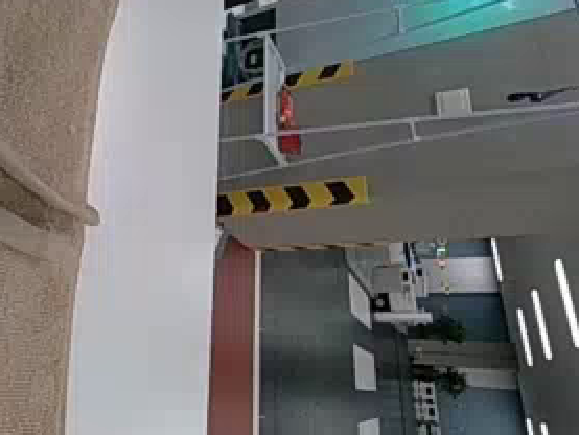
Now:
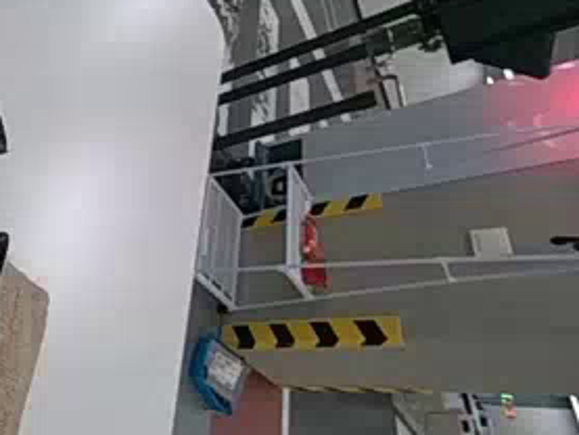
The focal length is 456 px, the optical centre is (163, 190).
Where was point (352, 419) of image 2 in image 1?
[313, 275]
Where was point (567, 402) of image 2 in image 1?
[489, 250]
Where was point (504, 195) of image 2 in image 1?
[471, 56]
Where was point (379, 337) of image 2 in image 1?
[347, 196]
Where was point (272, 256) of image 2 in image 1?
[250, 126]
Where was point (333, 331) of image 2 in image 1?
[305, 194]
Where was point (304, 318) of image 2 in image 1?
[279, 184]
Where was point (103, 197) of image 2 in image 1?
[147, 30]
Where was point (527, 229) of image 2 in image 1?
[488, 88]
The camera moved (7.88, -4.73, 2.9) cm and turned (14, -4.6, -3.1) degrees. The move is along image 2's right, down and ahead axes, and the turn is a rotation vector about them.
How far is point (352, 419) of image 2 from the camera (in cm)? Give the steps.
In image 1: (313, 275)
Lens distortion: small
With the camera's turn undone = (313, 275) rotated by (-14, 4.6, 3.1) degrees = (361, 414)
Disparity in x = 361 - 352 = 9 px, too small to triangulate
Estimated depth ≈ 385.6 cm
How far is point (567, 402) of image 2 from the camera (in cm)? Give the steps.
In image 1: (489, 250)
Lens distortion: small
With the camera's turn undone = (489, 250) rotated by (-14, 4.6, 3.1) degrees = (568, 400)
Disparity in y = 400 - 402 = -2 px, too small to triangulate
Estimated depth ≈ 984.5 cm
